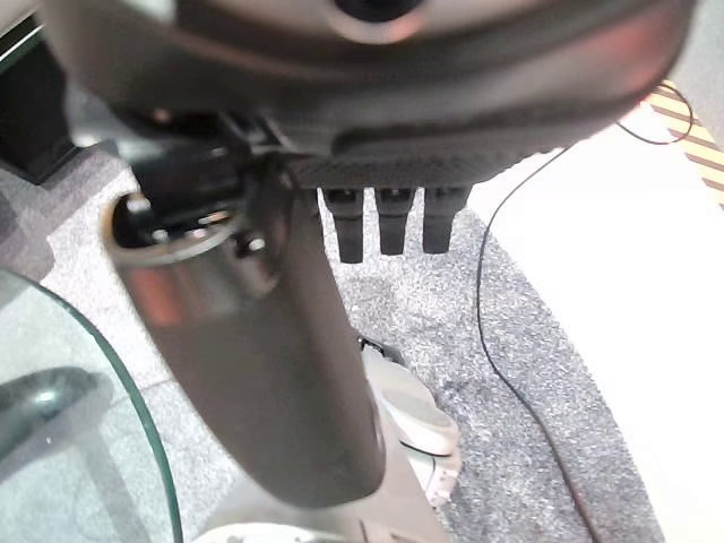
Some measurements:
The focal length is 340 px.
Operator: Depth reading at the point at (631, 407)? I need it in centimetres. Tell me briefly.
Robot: The point at (631, 407) has a depth from the camera of 55.7 cm.
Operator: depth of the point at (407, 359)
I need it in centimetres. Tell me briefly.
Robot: The camera is separated from the point at (407, 359) by 63.9 cm.
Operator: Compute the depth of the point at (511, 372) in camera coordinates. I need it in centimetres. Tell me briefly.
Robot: The point at (511, 372) is at a depth of 58.6 cm.
